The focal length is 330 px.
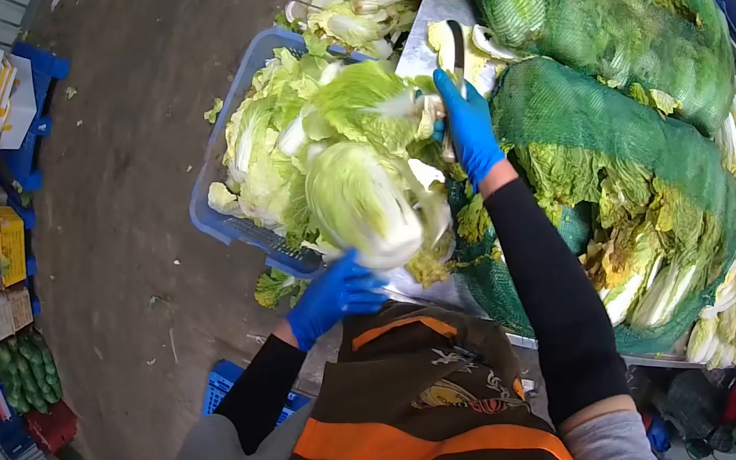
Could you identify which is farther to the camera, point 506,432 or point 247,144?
point 247,144

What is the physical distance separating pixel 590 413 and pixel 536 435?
2.38 inches

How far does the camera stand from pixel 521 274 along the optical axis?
326 millimetres

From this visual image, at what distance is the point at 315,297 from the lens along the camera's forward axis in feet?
1.40

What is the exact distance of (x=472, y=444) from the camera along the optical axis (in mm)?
183

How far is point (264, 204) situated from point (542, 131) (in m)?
0.64

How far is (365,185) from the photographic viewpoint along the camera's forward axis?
455 mm

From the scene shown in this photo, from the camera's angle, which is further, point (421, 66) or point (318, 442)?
point (421, 66)

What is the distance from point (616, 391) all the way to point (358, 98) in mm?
496

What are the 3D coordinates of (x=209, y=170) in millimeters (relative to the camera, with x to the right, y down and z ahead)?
(-433, -153, 798)

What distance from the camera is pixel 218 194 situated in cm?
81.5

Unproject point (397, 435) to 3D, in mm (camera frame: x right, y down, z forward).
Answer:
(21, 150, 199)

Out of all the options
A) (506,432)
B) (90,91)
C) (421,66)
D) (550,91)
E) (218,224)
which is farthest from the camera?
(90,91)

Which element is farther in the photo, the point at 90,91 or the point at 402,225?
the point at 90,91

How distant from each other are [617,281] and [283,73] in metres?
0.95

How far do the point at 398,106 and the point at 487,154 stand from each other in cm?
15.1

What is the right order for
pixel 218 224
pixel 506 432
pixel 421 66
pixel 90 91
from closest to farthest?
pixel 506 432 < pixel 421 66 < pixel 218 224 < pixel 90 91

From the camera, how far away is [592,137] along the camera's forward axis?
37.5 centimetres

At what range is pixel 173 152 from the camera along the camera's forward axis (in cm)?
132.1

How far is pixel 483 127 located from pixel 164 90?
1566 millimetres

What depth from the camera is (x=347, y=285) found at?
19.90 inches

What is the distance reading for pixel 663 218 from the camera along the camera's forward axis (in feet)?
1.21

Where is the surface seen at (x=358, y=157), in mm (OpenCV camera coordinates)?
(-14, -109, 481)
